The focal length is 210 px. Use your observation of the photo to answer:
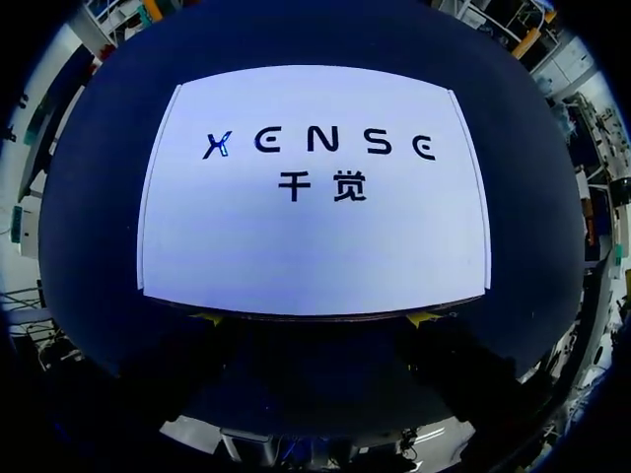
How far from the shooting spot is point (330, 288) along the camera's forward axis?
78mm

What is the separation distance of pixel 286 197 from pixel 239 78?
3.33 inches

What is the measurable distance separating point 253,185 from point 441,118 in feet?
0.35

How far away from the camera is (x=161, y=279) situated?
0.08m

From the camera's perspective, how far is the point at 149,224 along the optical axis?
0.08 meters

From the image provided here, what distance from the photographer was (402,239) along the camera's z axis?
0.267 feet

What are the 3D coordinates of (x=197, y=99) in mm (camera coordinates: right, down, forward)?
(-71, -78, 90)

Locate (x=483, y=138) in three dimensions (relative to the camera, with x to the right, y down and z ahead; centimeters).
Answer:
(15.9, -8.9, 13.6)

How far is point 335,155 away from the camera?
8.5 cm

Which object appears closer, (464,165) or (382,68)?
(464,165)

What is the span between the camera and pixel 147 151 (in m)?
0.13

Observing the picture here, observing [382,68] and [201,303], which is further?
[382,68]

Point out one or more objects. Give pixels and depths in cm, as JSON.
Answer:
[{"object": "box", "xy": [315, 247], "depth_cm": 8.0}]

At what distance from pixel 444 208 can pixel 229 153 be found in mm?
102

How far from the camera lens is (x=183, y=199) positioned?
0.08m

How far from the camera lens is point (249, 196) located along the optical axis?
3.20 inches

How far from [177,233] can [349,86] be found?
0.11m
